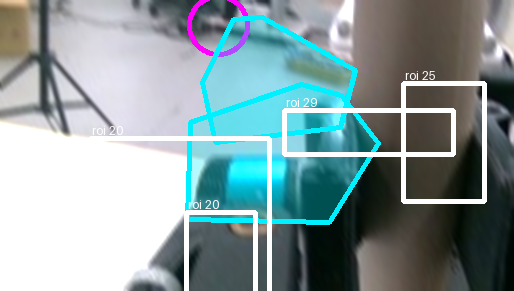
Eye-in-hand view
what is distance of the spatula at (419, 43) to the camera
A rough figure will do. ~8 cm.
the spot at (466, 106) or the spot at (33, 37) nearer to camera The spot at (466, 106).
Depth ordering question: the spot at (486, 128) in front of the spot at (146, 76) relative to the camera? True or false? True.
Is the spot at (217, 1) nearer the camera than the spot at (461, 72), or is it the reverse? The spot at (461, 72).
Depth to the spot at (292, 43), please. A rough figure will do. ~343 cm.
